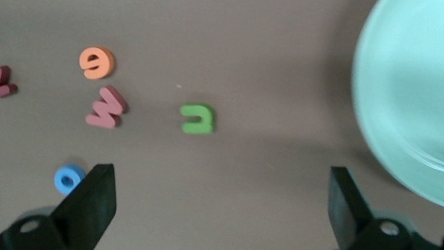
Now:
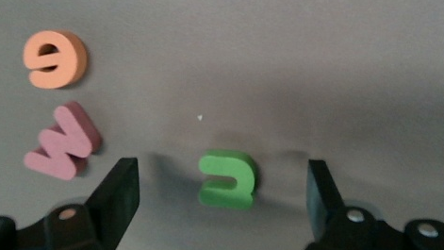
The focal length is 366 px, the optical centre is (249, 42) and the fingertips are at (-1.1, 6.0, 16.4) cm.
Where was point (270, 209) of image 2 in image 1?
[222, 133]
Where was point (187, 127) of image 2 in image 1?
[173, 92]
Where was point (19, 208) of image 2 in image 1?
[85, 148]
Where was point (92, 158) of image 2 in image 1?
[123, 115]
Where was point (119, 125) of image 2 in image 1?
[135, 95]
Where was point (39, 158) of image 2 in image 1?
[93, 117]
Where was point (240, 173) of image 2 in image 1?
[204, 114]
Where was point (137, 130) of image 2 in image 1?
[145, 97]
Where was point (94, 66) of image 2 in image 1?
[119, 64]
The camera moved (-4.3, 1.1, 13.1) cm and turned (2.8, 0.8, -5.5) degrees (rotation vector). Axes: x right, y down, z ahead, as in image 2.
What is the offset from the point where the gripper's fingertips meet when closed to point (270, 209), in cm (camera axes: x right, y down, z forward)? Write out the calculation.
Same point in image 1: (222, 133)
Lens distortion: small
Corrected for the turn = (222, 133) rotated by (-2.8, -0.8, 5.5) degrees = (207, 149)
Parallax in x = 207 - 270 = -63 px
Pixels from centre = 207 - 249 = -42 px
Depth = (focal length * move right - pixels from centre * move ahead) / parallax = (366 * (-4.3) - (-42) * 13.1) / (-63) = (-1573.8 - (-550.2)) / (-63) = -1023.6 / (-63) = 16.2 cm
Right of the camera = (x - centre x) * depth / focal length = (270 - 249) * 16.2 / 366 = 0.9 cm
Down from the camera = (y - centre y) * depth / focal length = (209 - 42) * 16.2 / 366 = 7.4 cm
From the fingertips = (right, down, depth) - fingertips = (0.9, 7.4, 16.2) - (-1.1, 6.0, 16.4) = (2.0, 1.4, -0.2) cm
If I closed now, would that point be between the fingertips? maybe
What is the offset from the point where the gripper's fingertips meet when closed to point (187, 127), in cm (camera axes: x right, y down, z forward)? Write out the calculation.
Same point in image 1: (173, 92)
Lens distortion: small
Corrected for the turn = (173, 92) rotated by (-2.8, -0.8, 5.5) degrees = (162, 103)
Parallax in x = 162 - 187 = -25 px
Pixels from centre = 162 - 249 = -87 px
Depth = (focal length * move right - pixels from centre * move ahead) / parallax = (366 * (-4.3) - (-87) * 13.1) / (-25) = (-1573.8 - (-1139.7)) / (-25) = -434.1 / (-25) = 17.4 cm
Right of the camera = (x - centre x) * depth / focal length = (187 - 249) * 17.4 / 366 = -2.9 cm
Down from the camera = (y - centre y) * depth / focal length = (127 - 42) * 17.4 / 366 = 4.0 cm
From the fingertips = (right, down, depth) - fingertips = (-2.9, 4.0, 17.4) - (-1.1, 6.0, 16.4) = (-1.8, -2.0, 1.0) cm
If I closed now, would that point be between the fingertips? no
